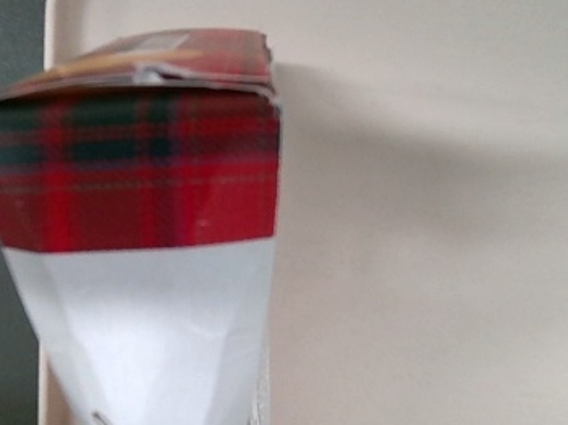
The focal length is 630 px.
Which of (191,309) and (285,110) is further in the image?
(285,110)

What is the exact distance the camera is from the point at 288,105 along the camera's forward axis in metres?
0.213

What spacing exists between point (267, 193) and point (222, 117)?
0.013 meters

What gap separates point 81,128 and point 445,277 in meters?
0.182

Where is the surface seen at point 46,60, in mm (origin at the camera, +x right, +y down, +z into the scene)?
(-75, -48, 193)

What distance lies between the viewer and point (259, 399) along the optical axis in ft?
0.744

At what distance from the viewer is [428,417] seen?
9.75 inches

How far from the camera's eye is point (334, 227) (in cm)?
22.5

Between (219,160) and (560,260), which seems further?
(560,260)

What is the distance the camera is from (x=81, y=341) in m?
0.088

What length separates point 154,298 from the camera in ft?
0.290

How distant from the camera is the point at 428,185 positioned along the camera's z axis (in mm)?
227

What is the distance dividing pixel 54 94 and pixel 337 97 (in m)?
0.145

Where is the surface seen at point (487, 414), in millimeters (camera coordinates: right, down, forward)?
(81, 81, 252)

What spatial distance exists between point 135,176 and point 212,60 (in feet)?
0.146

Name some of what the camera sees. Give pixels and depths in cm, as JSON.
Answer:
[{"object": "red cookie box", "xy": [144, 238], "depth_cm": 8.6}, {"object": "tray", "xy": [497, 238], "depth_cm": 23.6}]

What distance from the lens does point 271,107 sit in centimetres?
8.5

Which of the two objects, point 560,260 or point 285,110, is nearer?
point 285,110
